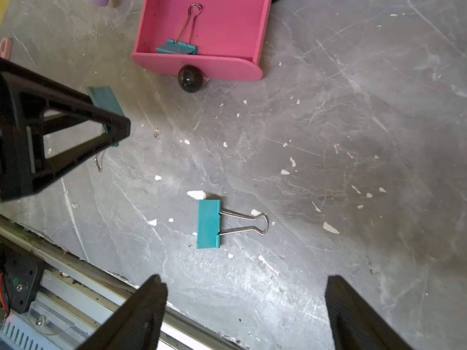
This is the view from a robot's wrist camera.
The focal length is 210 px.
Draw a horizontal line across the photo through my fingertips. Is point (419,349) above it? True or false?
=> false
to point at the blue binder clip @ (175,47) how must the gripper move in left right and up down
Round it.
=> 9 cm left, 9 cm up
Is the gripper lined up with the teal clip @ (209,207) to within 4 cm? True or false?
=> false
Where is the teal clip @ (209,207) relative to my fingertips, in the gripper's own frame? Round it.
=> 4 cm left, 6 cm down, 14 cm forward
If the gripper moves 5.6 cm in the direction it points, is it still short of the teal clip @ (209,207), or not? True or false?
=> true
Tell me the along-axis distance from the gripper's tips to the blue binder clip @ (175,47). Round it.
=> 26 cm
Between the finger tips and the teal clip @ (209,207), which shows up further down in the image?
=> the finger tips
